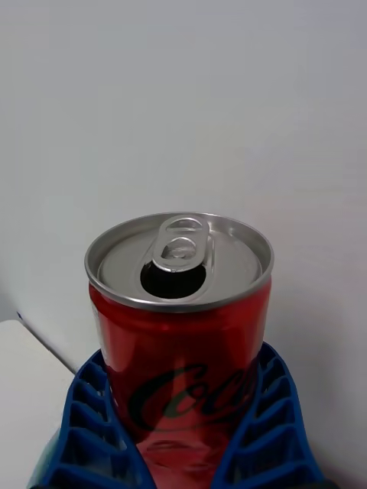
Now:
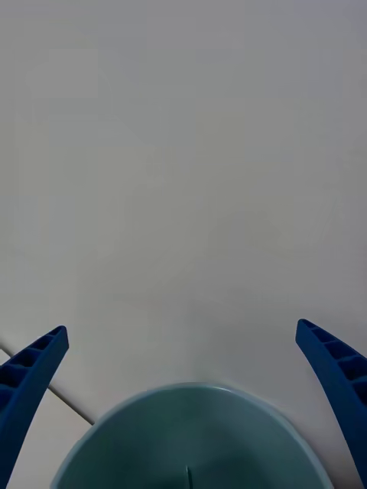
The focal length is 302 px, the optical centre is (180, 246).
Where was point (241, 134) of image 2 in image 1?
[219, 140]
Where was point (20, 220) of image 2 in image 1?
[37, 211]
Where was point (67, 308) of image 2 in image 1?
[79, 293]
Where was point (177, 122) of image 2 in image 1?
[164, 127]
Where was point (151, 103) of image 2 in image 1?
[142, 109]
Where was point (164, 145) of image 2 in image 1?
[154, 148]
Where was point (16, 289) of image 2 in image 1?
[36, 274]
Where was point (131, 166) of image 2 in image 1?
[127, 166]
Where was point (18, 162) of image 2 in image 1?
[34, 158]
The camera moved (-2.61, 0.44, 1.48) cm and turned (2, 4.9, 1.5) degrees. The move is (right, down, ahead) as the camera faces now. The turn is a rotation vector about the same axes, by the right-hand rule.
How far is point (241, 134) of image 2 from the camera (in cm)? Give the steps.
Match in image 1: (219, 140)
Lens distortion: small
With the camera's turn undone = (219, 140) rotated by (-2, -4.9, -1.5) degrees = (190, 152)
Parallax in x = 190 - 241 = -51 px
Pixels from centre = 190 - 180 = 10 px
Depth = (focal length * move right - pixels from centre * move ahead) / parallax = (302 * (-2.61) - 10 * 1.48) / (-51) = (-788.22 - 14.8) / (-51) = -803.02 / (-51) = 15.7 cm
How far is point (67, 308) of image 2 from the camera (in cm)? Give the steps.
Match in image 1: (79, 293)
Lens distortion: small
With the camera's turn undone = (79, 293) rotated by (-2, -4.9, -1.5) degrees = (50, 309)
Parallax in x = 50 - 67 = -17 px
Pixels from centre = 50 - 180 = -130 px
Depth = (focal length * move right - pixels from centre * move ahead) / parallax = (302 * (-2.61) - (-130) * 1.48) / (-17) = (-788.22 - (-192.4)) / (-17) = -595.82 / (-17) = 35.0 cm
